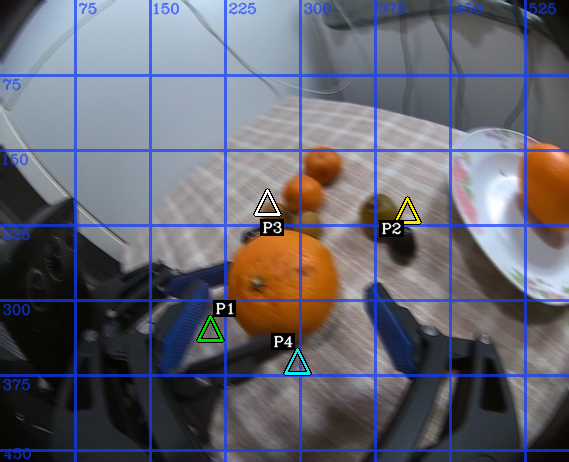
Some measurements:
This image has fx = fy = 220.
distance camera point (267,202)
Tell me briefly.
Depth: 23.5 cm.
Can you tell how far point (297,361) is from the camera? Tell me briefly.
About 12.7 cm from the camera.
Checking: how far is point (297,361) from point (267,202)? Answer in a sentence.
I'd say 16.2 cm.
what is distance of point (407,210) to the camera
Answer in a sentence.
It's roughly 16.4 cm from the lens.
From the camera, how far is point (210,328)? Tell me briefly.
About 16.5 cm from the camera.
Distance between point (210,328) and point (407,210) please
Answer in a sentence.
It comes to 19.5 cm.
